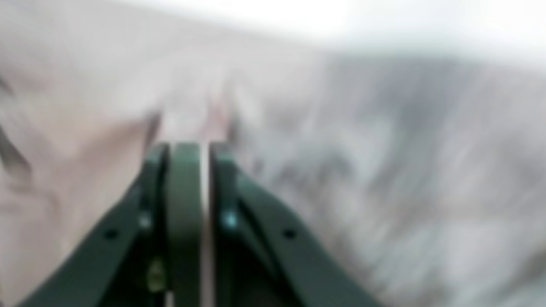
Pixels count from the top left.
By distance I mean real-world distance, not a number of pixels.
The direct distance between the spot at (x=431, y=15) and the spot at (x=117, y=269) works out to 7 inches.
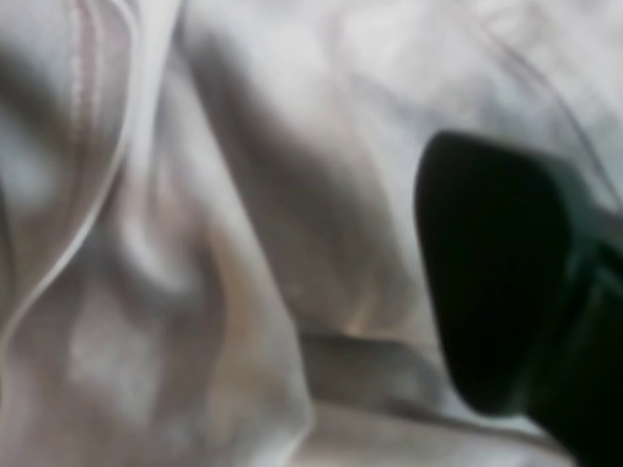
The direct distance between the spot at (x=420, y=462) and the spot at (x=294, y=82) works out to 3 inches.
